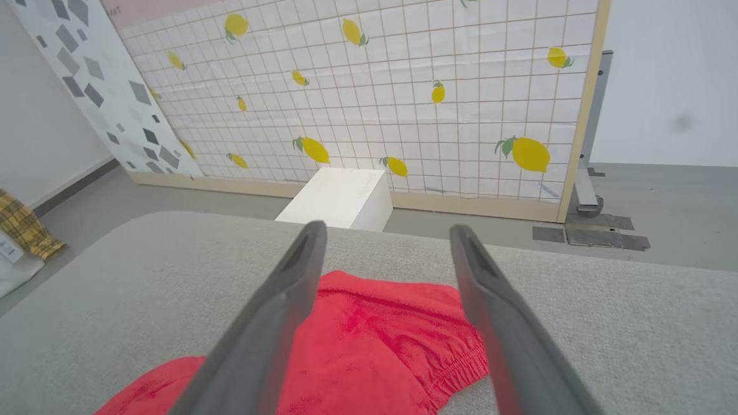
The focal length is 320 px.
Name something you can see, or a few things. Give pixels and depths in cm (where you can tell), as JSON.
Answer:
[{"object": "shorts", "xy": [376, 350], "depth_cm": 22.2}, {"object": "lemon-print panel", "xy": [382, 82], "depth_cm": 73.3}, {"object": "yellow plaid cloth", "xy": [9, 219]}]

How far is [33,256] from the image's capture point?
119.2 centimetres

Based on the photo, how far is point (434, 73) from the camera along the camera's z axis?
674 mm

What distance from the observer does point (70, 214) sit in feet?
4.819

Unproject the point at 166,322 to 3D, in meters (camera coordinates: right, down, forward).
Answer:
(-0.205, 0.117, 0.324)

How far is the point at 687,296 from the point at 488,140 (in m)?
0.529

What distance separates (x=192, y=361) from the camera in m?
0.270

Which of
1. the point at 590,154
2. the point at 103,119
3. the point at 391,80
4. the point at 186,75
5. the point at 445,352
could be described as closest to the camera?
the point at 445,352

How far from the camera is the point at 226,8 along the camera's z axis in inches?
29.73

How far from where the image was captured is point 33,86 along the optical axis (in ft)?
4.740

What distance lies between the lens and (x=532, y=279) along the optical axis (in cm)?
28.7

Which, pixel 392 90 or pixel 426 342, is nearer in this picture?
pixel 426 342

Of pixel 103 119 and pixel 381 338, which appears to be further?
pixel 103 119

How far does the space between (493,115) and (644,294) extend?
20.04 inches

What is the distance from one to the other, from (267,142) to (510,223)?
75.7 cm

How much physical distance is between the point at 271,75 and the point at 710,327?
0.911 meters

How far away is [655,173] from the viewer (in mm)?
788

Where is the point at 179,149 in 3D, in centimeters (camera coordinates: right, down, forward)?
(-71.7, -22.3, 120.6)
